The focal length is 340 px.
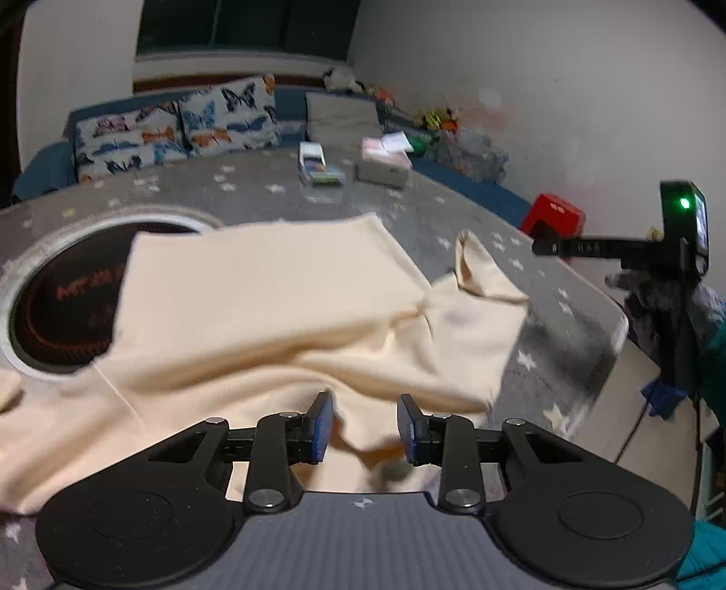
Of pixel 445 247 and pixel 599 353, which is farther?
pixel 445 247

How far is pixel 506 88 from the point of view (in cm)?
183.0

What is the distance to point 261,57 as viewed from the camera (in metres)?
1.893

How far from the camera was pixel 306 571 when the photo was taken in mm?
42

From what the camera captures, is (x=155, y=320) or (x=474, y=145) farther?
(x=474, y=145)

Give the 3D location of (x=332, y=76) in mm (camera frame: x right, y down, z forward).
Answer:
(-268, -2008, 2248)

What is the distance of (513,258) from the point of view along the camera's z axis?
1.506 feet

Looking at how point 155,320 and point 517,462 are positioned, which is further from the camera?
point 155,320

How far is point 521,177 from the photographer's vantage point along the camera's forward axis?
6.568 ft

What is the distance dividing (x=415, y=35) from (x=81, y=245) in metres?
3.231

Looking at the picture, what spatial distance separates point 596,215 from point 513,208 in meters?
0.579

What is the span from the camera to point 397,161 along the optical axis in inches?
22.40

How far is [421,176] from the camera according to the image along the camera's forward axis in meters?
0.697

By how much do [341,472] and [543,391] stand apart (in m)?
0.191

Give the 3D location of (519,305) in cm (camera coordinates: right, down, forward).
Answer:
(16.2, -1.4, 32.8)

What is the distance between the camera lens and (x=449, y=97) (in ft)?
7.332

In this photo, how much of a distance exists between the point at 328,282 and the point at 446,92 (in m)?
2.731

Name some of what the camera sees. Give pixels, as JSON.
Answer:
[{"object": "cream knit garment", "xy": [272, 318]}]
